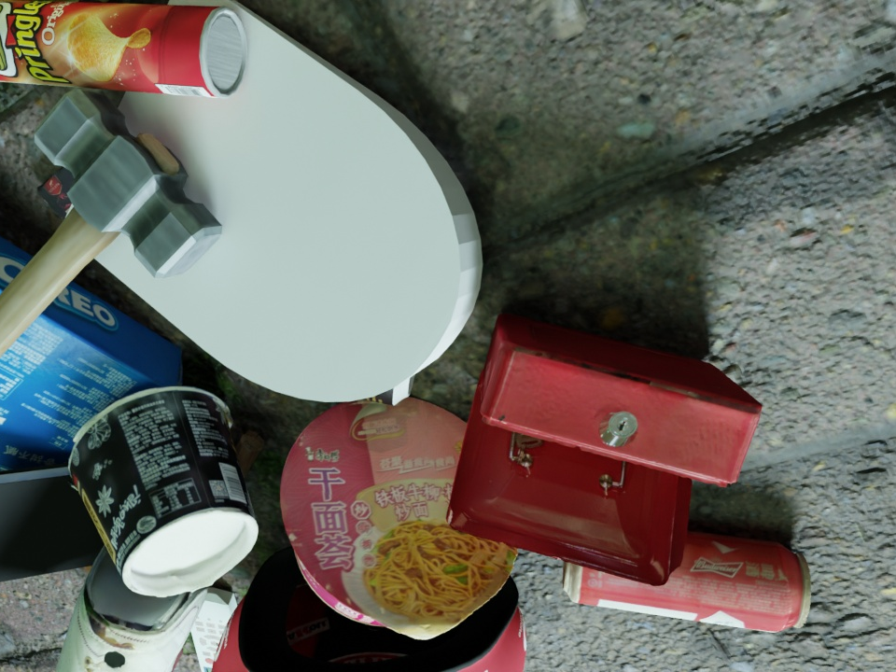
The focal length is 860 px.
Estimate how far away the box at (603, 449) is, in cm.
55.3
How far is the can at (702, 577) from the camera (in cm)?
65.8
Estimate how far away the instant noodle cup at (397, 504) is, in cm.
64.4
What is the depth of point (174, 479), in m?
0.60
